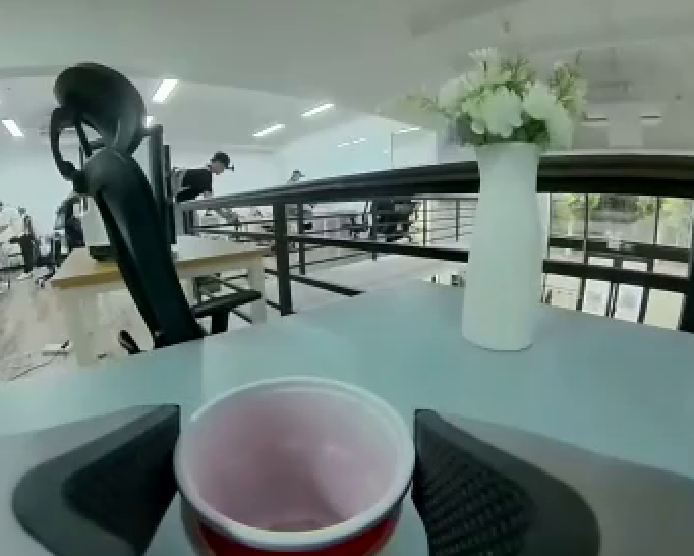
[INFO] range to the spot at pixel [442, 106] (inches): 12.4
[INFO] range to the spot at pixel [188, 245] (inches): 53.2
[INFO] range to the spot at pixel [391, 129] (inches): 196.5
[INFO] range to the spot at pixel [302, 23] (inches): 105.7
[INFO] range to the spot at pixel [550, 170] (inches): 22.9
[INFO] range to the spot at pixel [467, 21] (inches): 131.7
